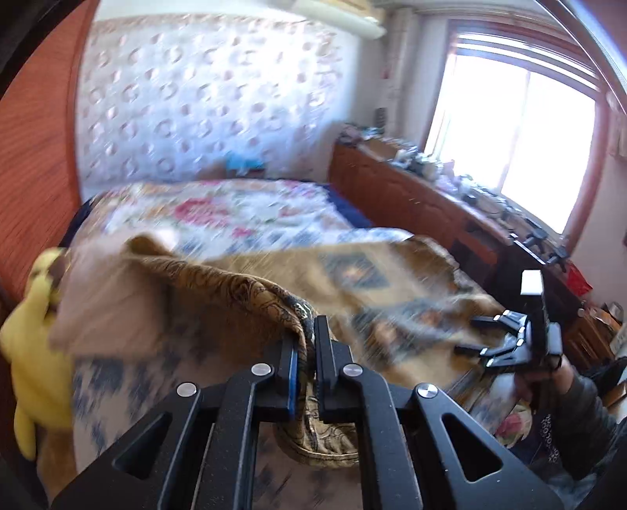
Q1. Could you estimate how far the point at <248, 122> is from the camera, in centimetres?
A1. It's about 171.0 cm away.

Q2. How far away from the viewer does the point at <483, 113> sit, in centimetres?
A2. 121.6 cm from the camera.

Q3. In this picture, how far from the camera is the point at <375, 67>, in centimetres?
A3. I'd say 172.5 cm.

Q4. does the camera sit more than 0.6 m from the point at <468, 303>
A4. no

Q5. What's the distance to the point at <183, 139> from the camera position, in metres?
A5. Somewhere near 1.547 m.

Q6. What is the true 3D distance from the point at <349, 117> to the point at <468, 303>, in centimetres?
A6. Around 221.9 cm.

